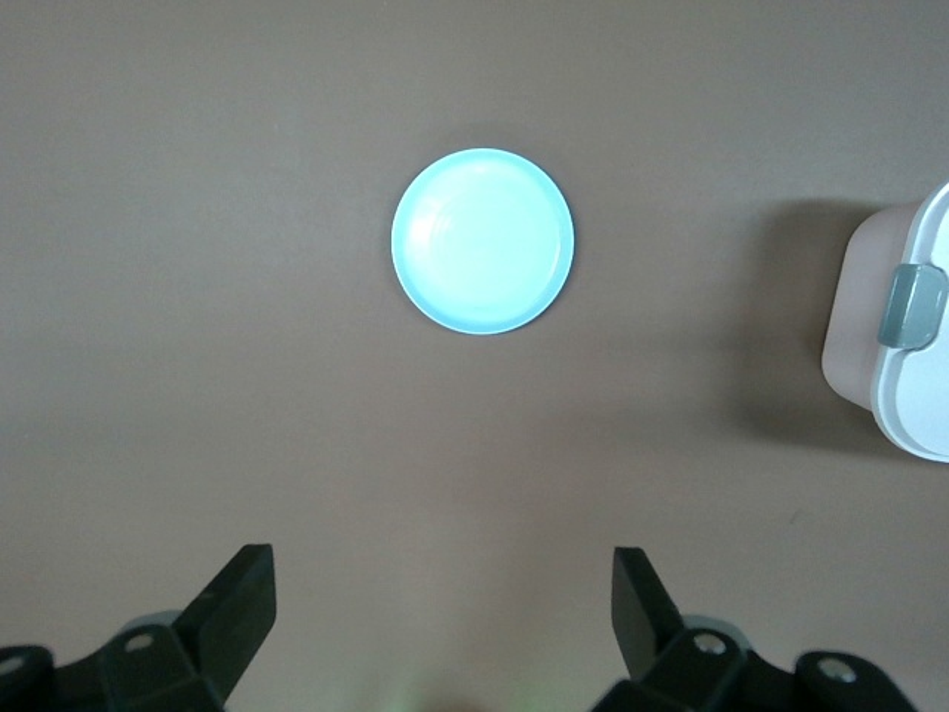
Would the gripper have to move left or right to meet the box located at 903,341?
right
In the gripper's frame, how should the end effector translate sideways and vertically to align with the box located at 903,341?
0.341 m to the right; 0.053 m up
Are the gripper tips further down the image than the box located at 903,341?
yes
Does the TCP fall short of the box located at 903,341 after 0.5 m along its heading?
no
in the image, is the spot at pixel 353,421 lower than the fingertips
no
